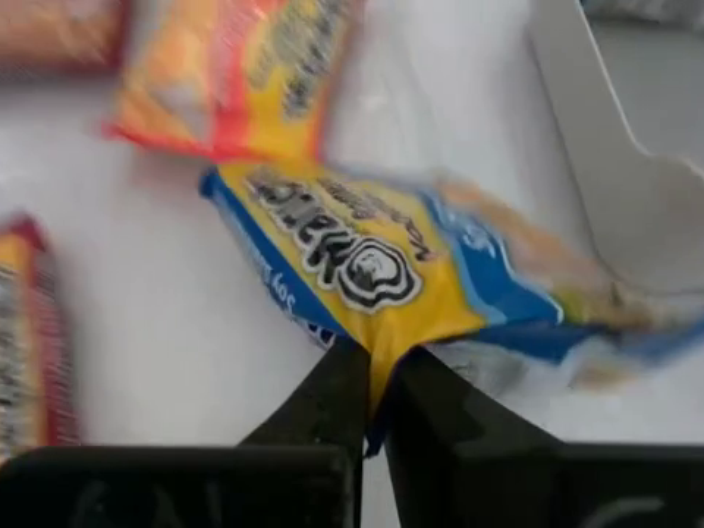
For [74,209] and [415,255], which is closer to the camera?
[415,255]

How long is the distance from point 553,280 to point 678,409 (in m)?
0.120

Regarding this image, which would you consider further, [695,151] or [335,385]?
[695,151]

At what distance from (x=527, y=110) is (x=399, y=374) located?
0.688 feet

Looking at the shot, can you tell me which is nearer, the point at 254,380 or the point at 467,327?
the point at 467,327

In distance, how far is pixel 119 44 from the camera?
0.918 ft

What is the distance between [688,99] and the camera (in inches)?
9.40

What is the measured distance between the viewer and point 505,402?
197 mm

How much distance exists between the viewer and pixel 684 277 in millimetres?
191

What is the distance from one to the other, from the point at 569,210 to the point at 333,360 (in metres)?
0.179

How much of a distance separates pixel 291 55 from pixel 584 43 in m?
0.131

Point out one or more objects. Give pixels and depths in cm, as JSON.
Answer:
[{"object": "blue packet", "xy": [404, 279], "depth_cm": 10.3}]

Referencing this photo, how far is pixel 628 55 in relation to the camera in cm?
25.1

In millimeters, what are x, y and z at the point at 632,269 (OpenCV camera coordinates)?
(114, 2, 201)

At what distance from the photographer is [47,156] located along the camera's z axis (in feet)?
0.869

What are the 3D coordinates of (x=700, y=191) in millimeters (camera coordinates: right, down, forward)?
(101, -21, 145)

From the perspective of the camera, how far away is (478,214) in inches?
5.65

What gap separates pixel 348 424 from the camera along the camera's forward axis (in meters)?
0.063
